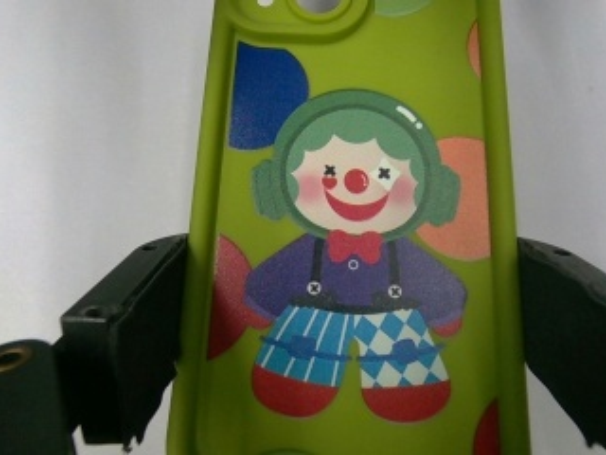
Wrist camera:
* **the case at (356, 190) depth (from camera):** 0.086 m
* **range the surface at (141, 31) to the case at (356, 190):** 0.149 m
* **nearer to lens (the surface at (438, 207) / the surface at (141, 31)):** The surface at (438, 207)
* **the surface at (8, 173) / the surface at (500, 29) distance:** 0.188 m
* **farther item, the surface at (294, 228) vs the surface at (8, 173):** The surface at (8, 173)
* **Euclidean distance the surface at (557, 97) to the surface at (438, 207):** 0.123 m
